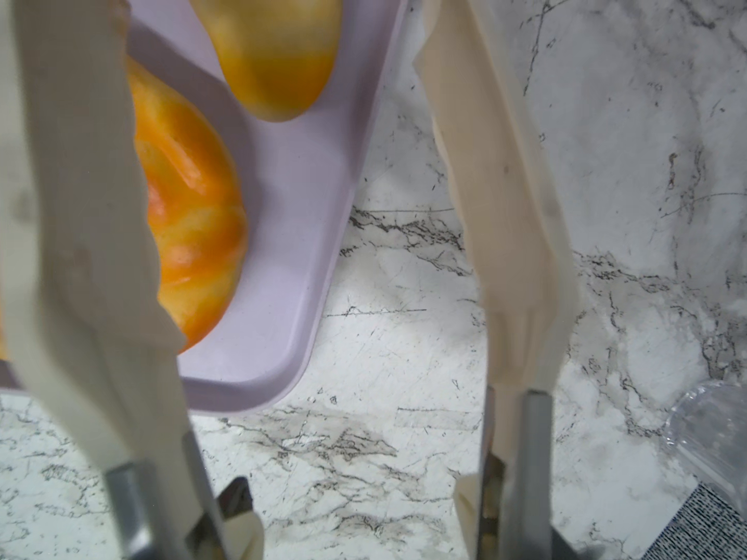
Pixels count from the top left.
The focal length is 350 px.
Checking alignment with the lilac tray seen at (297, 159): does the arm go left or right? left
Approach-axis distance from fingertips to the lilac tray, please. Roughly is fine. about 9 cm
For the hand to aim right at the lilac tray, up or down according to its camera? up
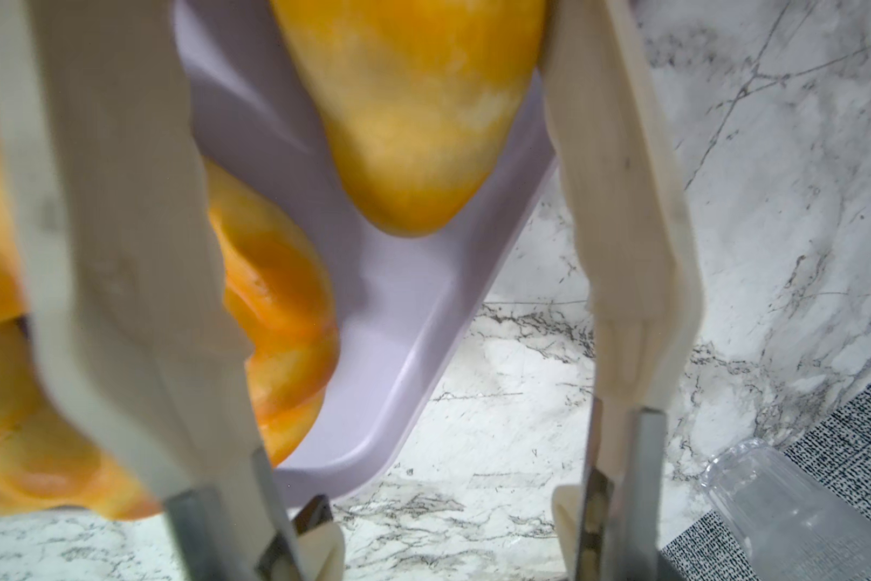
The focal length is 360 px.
Checking alignment with the lilac tray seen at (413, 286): does the arm go left or right? left
Approach-axis distance from fingertips to the lilac tray, please. Roughly is fine. about 5 cm
For the hand to aim right at the lilac tray, up or down according to its camera? up
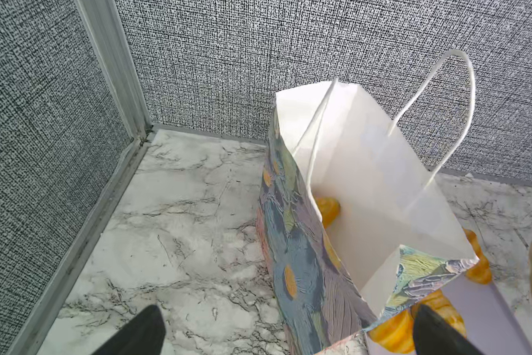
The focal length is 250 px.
Checking alignment with the tall floral-printed paper bag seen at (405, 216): does the arm go left or right? right
Approach-axis distance from fingertips to the tall floral-printed paper bag, please. Roughly is fine. about 15 cm
